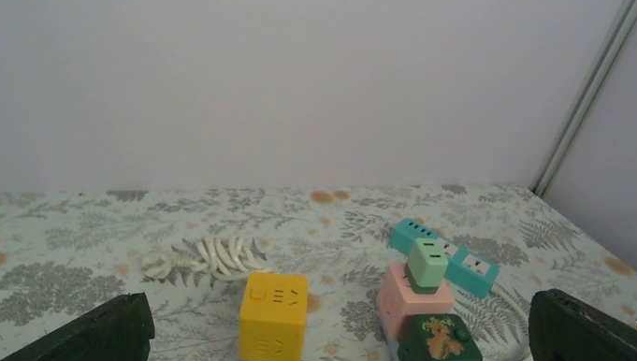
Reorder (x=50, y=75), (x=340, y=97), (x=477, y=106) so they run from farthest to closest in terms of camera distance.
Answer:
1. (x=477, y=106)
2. (x=340, y=97)
3. (x=50, y=75)

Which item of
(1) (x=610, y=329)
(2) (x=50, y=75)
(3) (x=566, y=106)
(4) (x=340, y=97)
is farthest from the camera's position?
(3) (x=566, y=106)

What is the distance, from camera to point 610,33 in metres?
0.74

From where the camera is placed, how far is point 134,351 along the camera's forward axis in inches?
3.58

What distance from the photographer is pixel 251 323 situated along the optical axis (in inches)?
14.15

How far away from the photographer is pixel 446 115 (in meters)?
0.74

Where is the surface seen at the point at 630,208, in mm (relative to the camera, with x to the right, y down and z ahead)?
(592, 52, 744)

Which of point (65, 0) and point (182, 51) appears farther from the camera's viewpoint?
point (182, 51)

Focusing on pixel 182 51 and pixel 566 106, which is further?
pixel 566 106

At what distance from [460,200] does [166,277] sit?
1.828 ft

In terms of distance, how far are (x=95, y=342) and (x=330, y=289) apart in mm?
467

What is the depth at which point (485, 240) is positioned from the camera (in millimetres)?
690

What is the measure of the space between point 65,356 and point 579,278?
74.9 cm

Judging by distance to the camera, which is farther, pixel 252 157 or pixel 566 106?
pixel 566 106

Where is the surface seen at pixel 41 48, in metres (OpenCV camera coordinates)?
(-0.334, -0.160, 0.489)

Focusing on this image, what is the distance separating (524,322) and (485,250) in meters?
0.15

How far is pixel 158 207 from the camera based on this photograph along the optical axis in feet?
1.99

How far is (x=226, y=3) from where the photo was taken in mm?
521

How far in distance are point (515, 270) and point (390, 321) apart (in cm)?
30.4

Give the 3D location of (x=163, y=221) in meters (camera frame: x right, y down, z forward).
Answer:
(-0.220, 0.057, 0.582)

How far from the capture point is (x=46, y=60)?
0.50 meters

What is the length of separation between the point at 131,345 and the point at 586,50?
3.002 ft

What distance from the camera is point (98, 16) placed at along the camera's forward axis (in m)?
0.49
